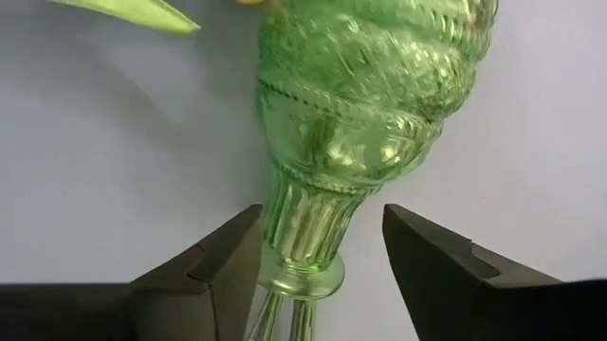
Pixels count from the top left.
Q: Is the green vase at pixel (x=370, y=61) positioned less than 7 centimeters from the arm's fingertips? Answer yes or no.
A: Yes
